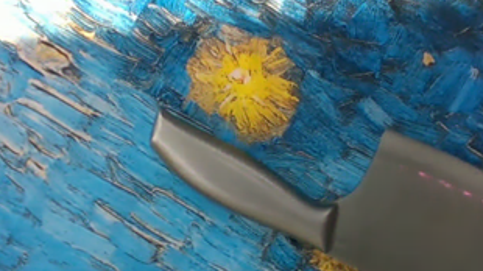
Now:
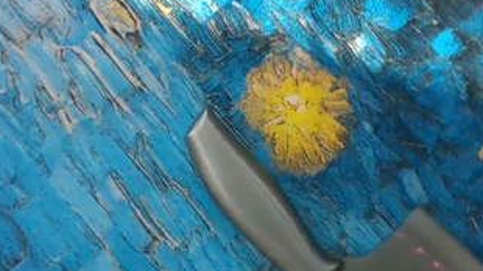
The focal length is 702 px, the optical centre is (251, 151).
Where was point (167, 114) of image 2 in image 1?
[127, 129]
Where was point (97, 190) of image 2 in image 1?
[89, 222]
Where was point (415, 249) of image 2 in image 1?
[397, 169]
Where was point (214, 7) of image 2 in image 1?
[133, 15]
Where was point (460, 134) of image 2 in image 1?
[400, 49]
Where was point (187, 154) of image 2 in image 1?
[159, 159]
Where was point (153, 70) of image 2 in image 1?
[99, 94]
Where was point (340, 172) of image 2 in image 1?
[304, 123]
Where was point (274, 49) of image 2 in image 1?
[203, 33]
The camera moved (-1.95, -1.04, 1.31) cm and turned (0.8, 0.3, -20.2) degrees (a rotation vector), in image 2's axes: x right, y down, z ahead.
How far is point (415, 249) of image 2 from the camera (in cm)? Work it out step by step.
Same point in image 1: (397, 169)
Lens distortion: small
Without the rotation = (397, 169) rotated by (-0.8, -0.3, 20.2) degrees = (376, 227)
Parallax in x = 376 - 415 = -39 px
Pixels from centre = 376 - 251 = 125 px
Depth = (focal length × move right - pixels from centre × move ahead) / parallax = (702 × (-1.95) - 125 × 1.31) / (-39) = (-1368.9 - 163.75) / (-39) = -1532.65 / (-39) = 39.3 cm
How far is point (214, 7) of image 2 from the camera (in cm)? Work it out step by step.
Same point in image 1: (133, 15)
Lens distortion: small
Without the rotation = (133, 15) rotated by (-0.8, -0.3, 20.2) degrees = (182, -8)
Parallax in x = 182 - 214 = -32 px
Pixels from centre = 182 - 251 = -69 px
Depth = (focal length × move right - pixels from centre × move ahead) / parallax = (702 × (-1.95) - (-69) × 1.31) / (-32) = (-1368.9 - (-90.39)) / (-32) = -1278.51 / (-32) = 40.0 cm
